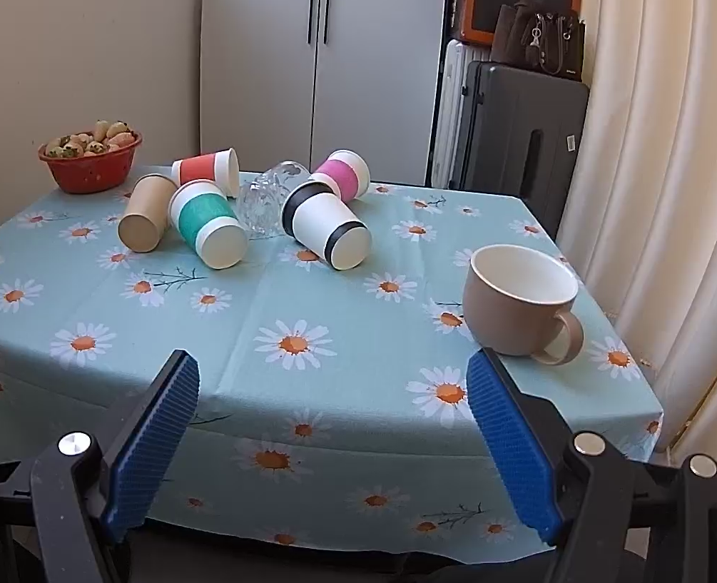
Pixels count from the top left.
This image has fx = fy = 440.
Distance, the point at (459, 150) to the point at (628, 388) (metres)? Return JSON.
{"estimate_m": 1.279}
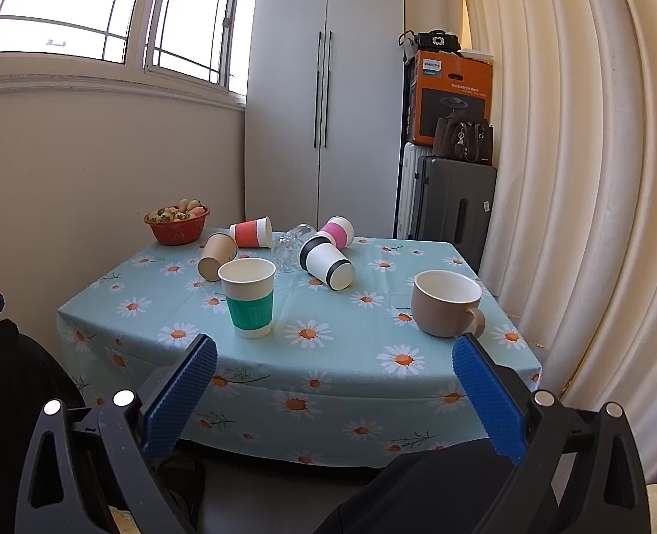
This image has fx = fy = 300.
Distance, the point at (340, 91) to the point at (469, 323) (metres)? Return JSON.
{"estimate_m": 1.683}
